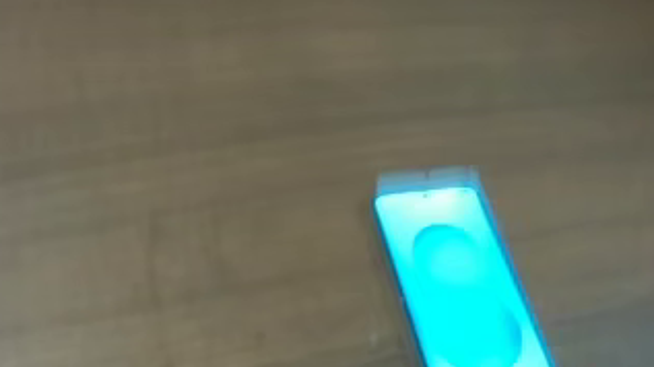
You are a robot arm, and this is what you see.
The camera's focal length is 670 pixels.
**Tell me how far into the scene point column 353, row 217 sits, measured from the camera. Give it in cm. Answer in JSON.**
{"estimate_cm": 39.5}

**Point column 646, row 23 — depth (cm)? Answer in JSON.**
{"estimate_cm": 57.7}

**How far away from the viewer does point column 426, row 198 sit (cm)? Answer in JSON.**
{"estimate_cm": 40.1}

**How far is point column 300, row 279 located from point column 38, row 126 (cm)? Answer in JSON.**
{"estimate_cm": 18.1}

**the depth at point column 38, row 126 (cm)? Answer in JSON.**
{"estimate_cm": 39.8}

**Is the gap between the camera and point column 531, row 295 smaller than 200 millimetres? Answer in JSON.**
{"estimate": false}

